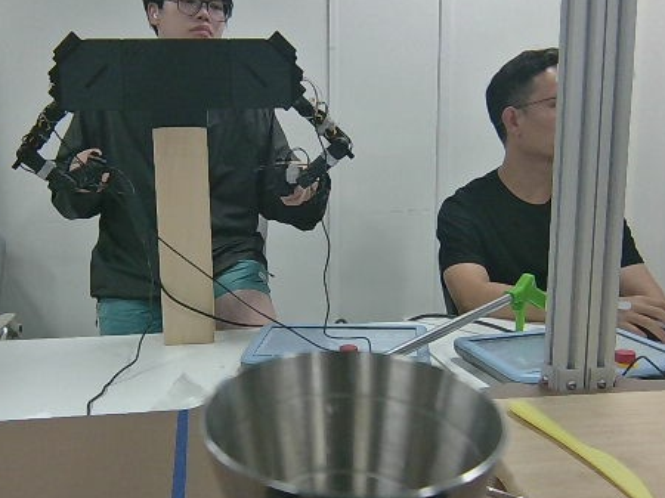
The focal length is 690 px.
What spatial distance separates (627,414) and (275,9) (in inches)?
85.23

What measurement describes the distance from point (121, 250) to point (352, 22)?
1380mm

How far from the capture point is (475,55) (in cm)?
264.0

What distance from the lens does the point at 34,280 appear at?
238.5 cm

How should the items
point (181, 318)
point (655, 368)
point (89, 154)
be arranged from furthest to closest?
1. point (89, 154)
2. point (181, 318)
3. point (655, 368)

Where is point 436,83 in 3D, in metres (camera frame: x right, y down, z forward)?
(0.388, -0.620, 2.629)

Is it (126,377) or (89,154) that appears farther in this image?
(89,154)

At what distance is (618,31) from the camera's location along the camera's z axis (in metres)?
0.66

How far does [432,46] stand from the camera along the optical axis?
2.61 m

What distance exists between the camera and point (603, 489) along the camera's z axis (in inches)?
18.58

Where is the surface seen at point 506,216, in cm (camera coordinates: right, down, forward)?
(41.0, -7.7, 166.6)

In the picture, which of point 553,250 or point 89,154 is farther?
point 89,154

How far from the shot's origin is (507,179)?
1699 mm

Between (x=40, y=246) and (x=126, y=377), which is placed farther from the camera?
(x=40, y=246)

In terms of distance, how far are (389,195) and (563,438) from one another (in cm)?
214.0

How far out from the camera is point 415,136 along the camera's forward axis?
264.4 cm

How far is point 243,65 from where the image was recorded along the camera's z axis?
3.949 ft

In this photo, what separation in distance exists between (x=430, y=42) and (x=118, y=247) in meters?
1.54

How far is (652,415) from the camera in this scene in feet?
1.98

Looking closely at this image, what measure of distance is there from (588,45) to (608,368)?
31.3 centimetres

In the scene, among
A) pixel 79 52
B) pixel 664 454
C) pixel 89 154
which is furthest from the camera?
pixel 89 154

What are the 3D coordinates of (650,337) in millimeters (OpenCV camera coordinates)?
(569, 160, 1269)

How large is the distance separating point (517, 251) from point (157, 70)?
3.057ft
